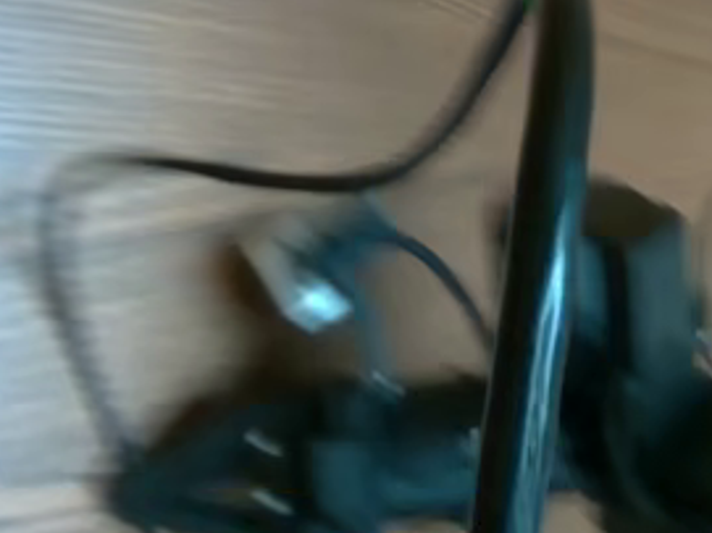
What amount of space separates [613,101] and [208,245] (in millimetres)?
304

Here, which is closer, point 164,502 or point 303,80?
point 164,502

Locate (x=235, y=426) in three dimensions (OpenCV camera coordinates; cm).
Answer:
(-4.4, 6.0, 32.9)

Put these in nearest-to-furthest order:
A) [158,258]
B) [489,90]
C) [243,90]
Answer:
[158,258] < [243,90] < [489,90]

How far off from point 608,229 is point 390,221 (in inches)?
6.37

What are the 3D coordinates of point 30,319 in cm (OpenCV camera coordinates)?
(-11.6, 1.9, 32.9)

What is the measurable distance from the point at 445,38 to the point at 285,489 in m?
0.254

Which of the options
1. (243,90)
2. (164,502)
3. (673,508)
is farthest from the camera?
(243,90)

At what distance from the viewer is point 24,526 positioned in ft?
1.068

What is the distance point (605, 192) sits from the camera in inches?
12.28

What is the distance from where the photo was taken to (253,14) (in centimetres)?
38.6

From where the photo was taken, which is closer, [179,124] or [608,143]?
[179,124]

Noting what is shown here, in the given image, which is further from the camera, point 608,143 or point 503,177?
point 608,143

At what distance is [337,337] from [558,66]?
330 millimetres

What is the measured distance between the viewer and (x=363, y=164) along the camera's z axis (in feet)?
1.379

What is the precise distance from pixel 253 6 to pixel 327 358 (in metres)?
0.160

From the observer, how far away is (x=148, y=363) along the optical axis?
354mm

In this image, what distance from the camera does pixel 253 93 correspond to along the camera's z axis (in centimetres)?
38.5

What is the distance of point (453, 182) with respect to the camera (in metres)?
0.455

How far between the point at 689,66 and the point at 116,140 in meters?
0.432

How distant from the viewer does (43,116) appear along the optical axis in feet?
1.092

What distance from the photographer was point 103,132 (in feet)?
1.134

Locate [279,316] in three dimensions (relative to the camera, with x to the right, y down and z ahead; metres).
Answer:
(-0.033, 0.022, 0.390)
